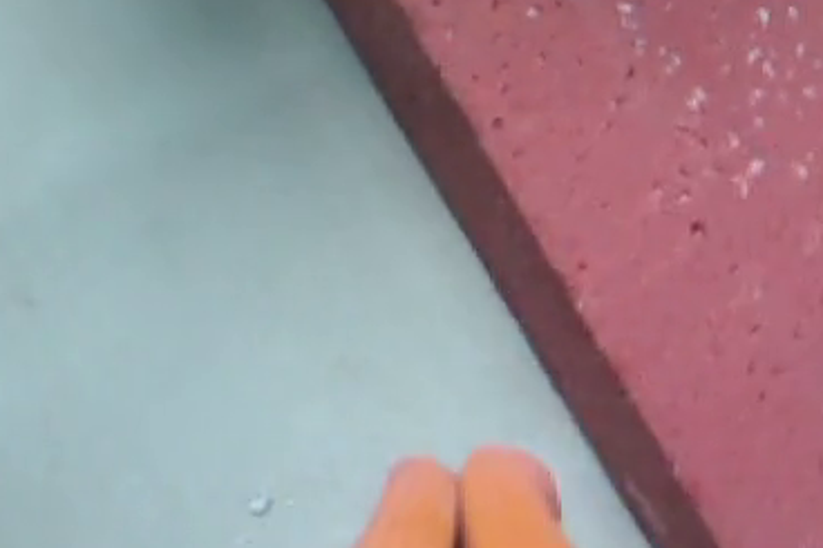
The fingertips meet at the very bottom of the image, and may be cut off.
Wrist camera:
Prompt: What is the up/down distance the TCP must travel in the tool frame to align with the speckled brick seen at x=777, y=86 in cm?
Response: up by 3.2

Prompt: Sideways distance, fingertips to the speckled brick seen at x=777, y=86 in cm?
Response: right by 5.3

Prompt: In gripper-forward terms, how far away is the speckled brick seen at x=777, y=86 from the tips in cm? Number only.
Response: 8.3

